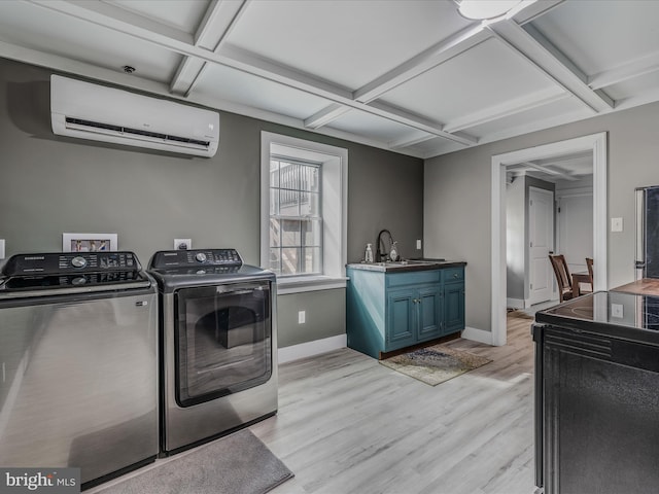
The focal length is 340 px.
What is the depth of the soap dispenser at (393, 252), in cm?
400.4
